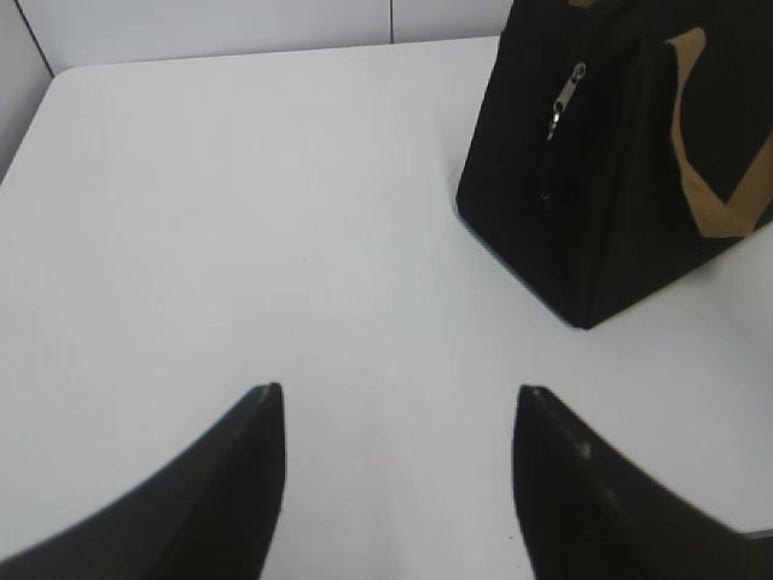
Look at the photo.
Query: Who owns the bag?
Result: I can't tell from the photo who owns it.
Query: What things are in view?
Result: A black bag with tan straps, a white table top and two dark gripper fingers.
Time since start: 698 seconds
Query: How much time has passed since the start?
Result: 698 seconds
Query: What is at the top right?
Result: A black bag with tan straps
Query: What distance is the bag at x=604, y=180 from the camera at?
Result: About 34.0 centimeters.
